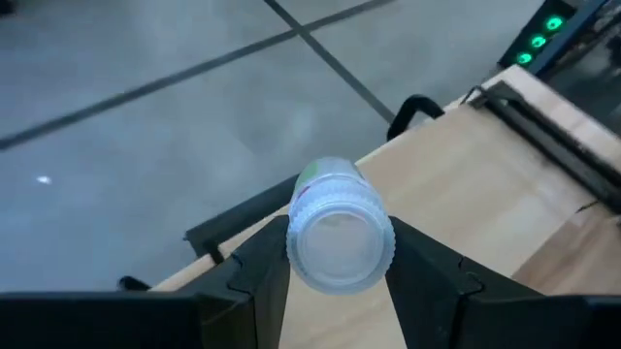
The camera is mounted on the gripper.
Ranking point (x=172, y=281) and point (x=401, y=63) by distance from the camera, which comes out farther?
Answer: Point (x=401, y=63).
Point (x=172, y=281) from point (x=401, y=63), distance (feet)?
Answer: 6.2 feet.
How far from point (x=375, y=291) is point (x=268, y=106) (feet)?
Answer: 4.8 feet.
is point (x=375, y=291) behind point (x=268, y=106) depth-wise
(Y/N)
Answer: N.
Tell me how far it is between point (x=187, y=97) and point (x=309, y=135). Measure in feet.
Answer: 2.2 feet.
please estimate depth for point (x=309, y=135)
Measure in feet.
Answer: 5.2 feet.
